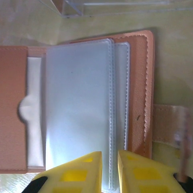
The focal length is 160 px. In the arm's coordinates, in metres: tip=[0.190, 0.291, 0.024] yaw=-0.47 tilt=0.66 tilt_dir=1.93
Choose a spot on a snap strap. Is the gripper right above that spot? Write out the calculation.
Snap strap: pixel (170, 125)
Where the gripper would land: (112, 156)
Error right in the picture ~ 0.033 m
Error up in the picture ~ 0.020 m
Picture right, in the arm's axes = (cos(yaw), sin(yaw)) = (cos(-0.47), sin(-0.47)) = (0.892, -0.453)
Picture up, in the arm's axes = (-sin(yaw), cos(yaw)) = (0.453, 0.892)
Move = error right * picture right + error up * picture up = 0.033 * (0.892, -0.453) + 0.020 * (0.453, 0.892) = (0.038, 0.003) m
Goal = tip + move = (0.190, 0.291) + (0.038, 0.003) = (0.228, 0.294) m
Length of the move = sqrt(0.038**2 + 0.003**2) = 0.038 m
Lined up (within 0.02 m)? 0.038 >= 0.02, so no
